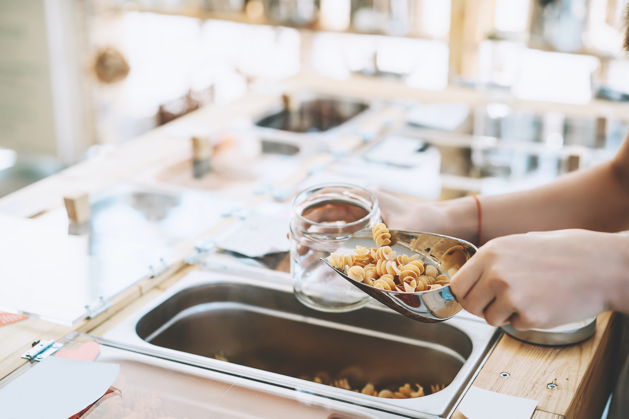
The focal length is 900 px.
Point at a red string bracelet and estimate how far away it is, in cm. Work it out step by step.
Pixel: (478, 219)
Edges: (477, 196), (480, 245)
Size in the image = √((480 − 477)² + (245 − 196)²) = 49 px
Real size ≈ 4.8 cm
Distance = focal length × real size / size in the image = 900 × 4.8 / 49 = 88.2 cm
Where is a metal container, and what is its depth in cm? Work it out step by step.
Pixel: (555, 333)
Edges: (509, 334), (595, 330)
Size in the image = √((595 − 509)² + (334 − 330)²) = 86 px
Real size ≈ 7.4 cm
Distance = focal length × real size / size in the image = 900 × 7.4 / 86 = 77.4 cm
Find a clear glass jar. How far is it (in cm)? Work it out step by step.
Pixel: (323, 239)
Edges: (318, 309), (336, 183)
Size in the image = √((336 − 318)² + (309 − 183)²) = 127 px
Real size ≈ 11.8 cm
Distance = focal length × real size / size in the image = 900 × 11.8 / 127 = 83.6 cm
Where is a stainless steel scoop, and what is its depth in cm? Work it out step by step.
Pixel: (430, 255)
Edges: (339, 247), (460, 305)
Size in the image = √((460 − 339)² + (305 − 247)²) = 134 px
Real size ≈ 10.7 cm
Distance = focal length × real size / size in the image = 900 × 10.7 / 134 = 71.9 cm
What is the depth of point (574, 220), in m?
0.896
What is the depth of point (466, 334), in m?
0.794
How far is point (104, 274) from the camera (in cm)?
84.7
